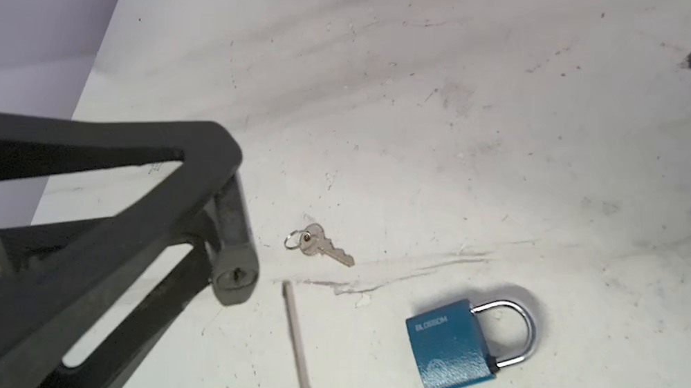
[request] If the aim is to nudge the key at pixel (312,241) so it ends up further from the blue padlock, should the gripper contact the key at pixel (312,241) on its left or right side from the camera's perspective?
[reply] right
[request] Zoomed in at the top of this image and scrolling down, which of the key at pixel (312,241) or the blue padlock comes into view first?
[reply] the key
[request] If this photo were printed on clear film and viewed from the back, would the blue padlock be on the left or right of the key at pixel (312,241)?
[reply] left
